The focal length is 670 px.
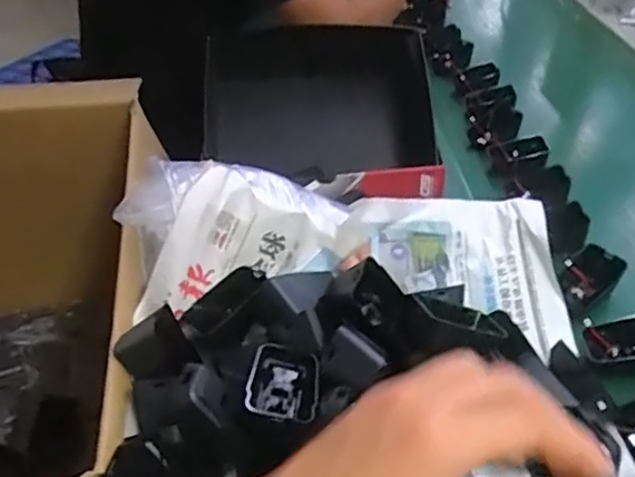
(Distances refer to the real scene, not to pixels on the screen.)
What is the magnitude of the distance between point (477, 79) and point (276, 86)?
1.336ft

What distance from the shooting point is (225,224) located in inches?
21.10

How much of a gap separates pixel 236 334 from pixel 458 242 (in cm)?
22.0

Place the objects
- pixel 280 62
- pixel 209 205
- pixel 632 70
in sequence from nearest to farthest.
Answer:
pixel 209 205, pixel 280 62, pixel 632 70

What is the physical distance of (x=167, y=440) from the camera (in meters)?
0.417

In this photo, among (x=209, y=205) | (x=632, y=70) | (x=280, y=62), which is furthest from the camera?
(x=632, y=70)

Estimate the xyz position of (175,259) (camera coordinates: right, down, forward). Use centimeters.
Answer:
(-10.9, 1.6, 51.0)

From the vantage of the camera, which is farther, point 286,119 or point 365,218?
point 286,119

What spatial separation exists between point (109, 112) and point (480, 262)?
46.3 cm

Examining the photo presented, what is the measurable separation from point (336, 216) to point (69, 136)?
42.1 centimetres

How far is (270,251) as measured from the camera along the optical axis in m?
0.548

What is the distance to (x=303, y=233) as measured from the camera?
545mm

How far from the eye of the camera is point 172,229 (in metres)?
0.507

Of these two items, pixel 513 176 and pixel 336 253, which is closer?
pixel 336 253

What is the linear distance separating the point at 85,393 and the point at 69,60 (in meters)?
1.468

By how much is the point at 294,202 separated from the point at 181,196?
0.101 meters

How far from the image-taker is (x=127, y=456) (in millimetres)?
413

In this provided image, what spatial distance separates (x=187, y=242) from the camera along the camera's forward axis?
1.693 ft

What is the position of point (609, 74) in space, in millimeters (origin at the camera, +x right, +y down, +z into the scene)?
(649, -365, 1477)

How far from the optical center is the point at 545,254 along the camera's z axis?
0.592 m

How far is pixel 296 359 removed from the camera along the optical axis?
0.474 m

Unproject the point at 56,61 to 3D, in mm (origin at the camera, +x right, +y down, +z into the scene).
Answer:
(-774, -523, 1971)

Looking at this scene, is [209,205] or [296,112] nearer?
[209,205]
